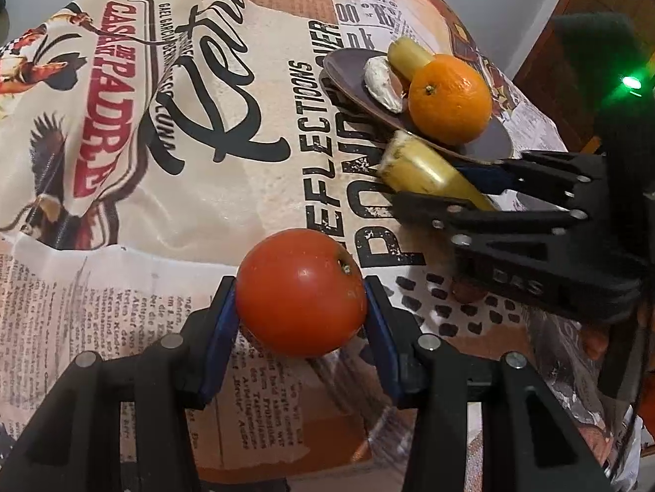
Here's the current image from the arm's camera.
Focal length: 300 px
1 in of clearance, enough for the red tomato at [300, 289]? Reply YES or NO. Answer: NO
Which is further off, the small orange at [448, 95] or the dark plate? Tell me briefly. Answer: Probably the dark plate.
Let me know the depth of the red tomato at [300, 289]. Answer in inches. Tell me briefly. Answer: The camera is 3.6 in from the red tomato at [300, 289].
